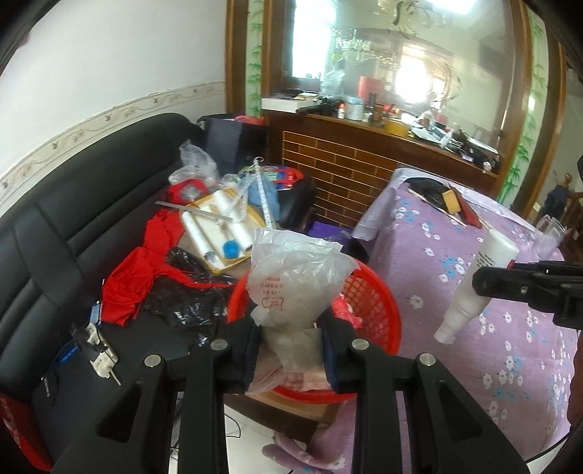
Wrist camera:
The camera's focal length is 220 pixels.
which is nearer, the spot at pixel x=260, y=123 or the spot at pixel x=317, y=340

spot at pixel x=317, y=340

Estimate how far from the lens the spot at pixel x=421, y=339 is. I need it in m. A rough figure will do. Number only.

0.25

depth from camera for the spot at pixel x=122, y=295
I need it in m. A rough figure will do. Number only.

0.59

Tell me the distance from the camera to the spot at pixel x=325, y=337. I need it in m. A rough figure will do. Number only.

0.09

